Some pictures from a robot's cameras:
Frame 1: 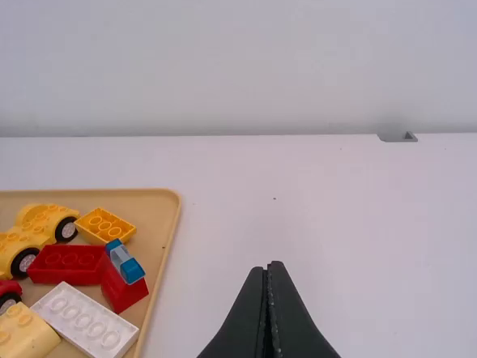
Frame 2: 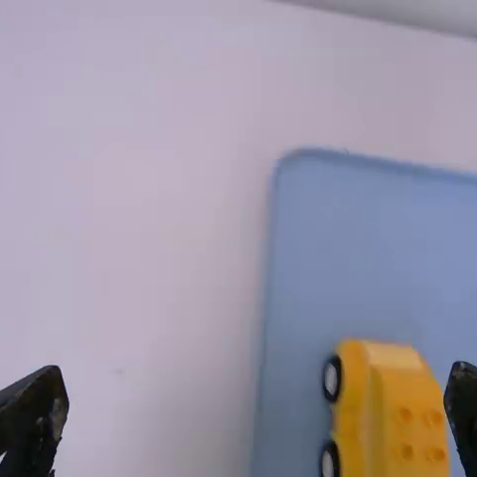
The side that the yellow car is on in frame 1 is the left.
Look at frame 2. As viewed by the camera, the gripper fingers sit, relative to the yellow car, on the left.
